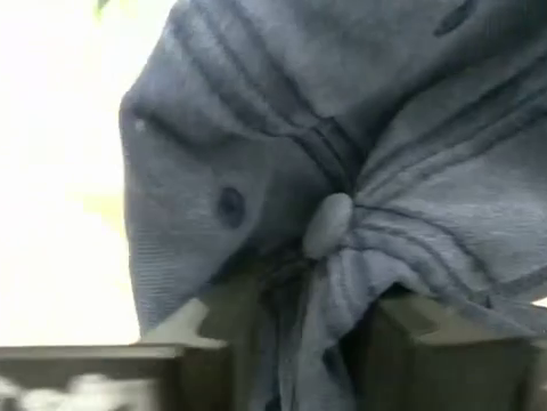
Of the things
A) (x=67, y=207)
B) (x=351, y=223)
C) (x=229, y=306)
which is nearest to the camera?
(x=229, y=306)

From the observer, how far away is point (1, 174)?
0.303 metres

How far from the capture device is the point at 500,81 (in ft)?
0.294

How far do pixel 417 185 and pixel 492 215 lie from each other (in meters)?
0.018

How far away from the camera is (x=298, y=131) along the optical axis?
0.095 metres

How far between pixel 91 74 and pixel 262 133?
0.829 ft

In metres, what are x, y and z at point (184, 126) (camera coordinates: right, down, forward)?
(-0.021, -0.019, 0.088)

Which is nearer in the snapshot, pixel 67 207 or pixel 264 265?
pixel 264 265

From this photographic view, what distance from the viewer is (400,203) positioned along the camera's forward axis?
89 millimetres

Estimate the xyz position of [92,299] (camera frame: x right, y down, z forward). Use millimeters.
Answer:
(-140, 73, 284)

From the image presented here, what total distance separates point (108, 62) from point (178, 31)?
23.6 cm

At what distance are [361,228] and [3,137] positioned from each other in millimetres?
333

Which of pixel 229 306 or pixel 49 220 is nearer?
pixel 229 306

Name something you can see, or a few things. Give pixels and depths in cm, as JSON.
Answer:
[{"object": "slate-blue cap", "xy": [415, 136], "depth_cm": 9.2}]

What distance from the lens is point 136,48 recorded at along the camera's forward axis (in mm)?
278

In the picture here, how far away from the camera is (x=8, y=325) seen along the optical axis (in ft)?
0.984

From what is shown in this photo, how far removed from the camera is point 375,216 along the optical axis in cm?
8.9

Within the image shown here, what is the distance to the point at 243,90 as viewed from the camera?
0.087 m
